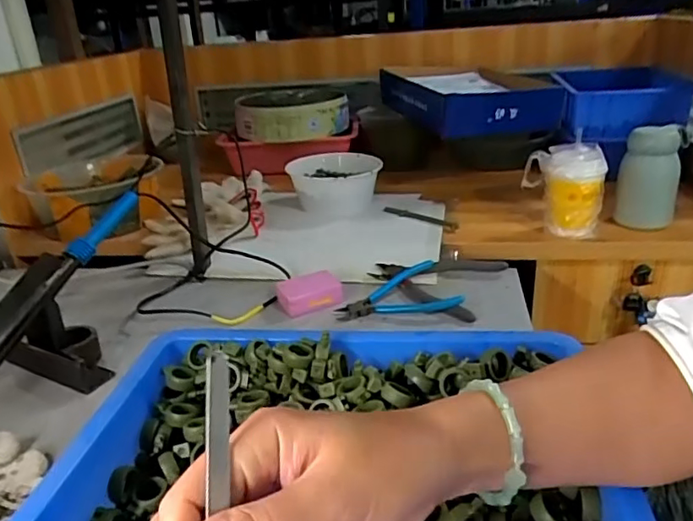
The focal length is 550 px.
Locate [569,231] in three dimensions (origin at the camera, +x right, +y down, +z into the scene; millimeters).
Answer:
(331, -43, 820)

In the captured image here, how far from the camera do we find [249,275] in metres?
0.80

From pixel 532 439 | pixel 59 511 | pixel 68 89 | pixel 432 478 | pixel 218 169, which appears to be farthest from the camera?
pixel 218 169

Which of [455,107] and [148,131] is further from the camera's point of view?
[148,131]

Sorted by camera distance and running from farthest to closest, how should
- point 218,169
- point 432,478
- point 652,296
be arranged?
point 218,169 > point 652,296 > point 432,478

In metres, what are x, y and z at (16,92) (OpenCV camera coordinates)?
(-0.589, -0.299, 0.984)

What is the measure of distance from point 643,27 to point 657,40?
0.144 ft

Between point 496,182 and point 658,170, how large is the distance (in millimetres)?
345

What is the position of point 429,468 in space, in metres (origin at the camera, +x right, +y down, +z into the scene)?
(0.036, 0.089, 0.236)

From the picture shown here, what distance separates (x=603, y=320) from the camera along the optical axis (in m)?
0.85

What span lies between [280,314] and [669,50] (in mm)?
915

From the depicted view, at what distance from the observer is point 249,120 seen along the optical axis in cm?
121.8

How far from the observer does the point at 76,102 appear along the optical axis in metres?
1.19

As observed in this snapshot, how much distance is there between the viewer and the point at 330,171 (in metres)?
1.08

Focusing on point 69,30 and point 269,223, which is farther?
point 69,30

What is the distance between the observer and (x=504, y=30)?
1.20m

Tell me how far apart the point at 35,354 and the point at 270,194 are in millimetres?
582

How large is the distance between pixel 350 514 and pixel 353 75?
1.40 m

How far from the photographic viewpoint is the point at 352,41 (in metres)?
1.28

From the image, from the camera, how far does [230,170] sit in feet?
4.28

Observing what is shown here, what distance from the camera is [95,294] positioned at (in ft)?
2.66

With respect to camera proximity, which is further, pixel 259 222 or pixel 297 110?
pixel 297 110

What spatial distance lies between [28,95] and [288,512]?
106.8 centimetres
